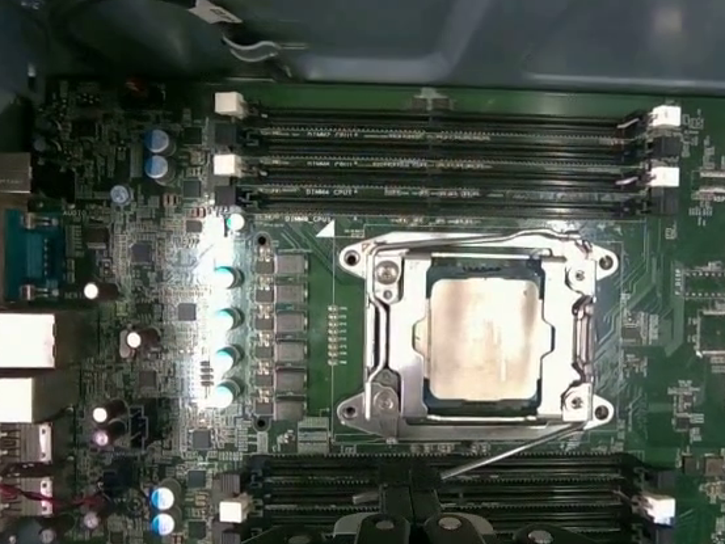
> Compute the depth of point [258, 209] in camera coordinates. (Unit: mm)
187mm
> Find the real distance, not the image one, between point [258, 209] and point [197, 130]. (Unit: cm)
3.7cm
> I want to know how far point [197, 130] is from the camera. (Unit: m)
0.190m
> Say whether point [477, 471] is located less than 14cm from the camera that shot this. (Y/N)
N
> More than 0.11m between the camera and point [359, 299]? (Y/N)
Y
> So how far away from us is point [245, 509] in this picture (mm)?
173mm
